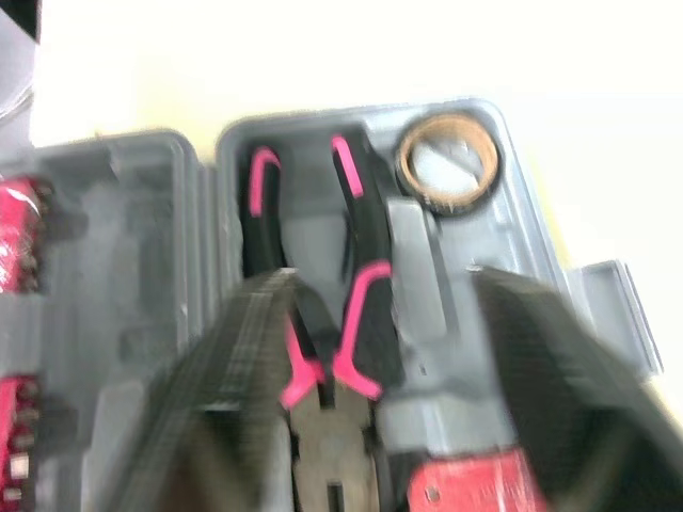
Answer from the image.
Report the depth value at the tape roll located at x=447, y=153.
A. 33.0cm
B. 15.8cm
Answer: B
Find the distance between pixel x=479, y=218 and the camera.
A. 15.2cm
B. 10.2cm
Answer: A
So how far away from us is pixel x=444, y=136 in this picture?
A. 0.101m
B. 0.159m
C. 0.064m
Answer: B
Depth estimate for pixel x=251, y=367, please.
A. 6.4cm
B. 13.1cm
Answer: A
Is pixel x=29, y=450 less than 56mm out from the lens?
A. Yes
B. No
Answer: B
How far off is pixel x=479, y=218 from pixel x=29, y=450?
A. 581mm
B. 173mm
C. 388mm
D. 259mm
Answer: B
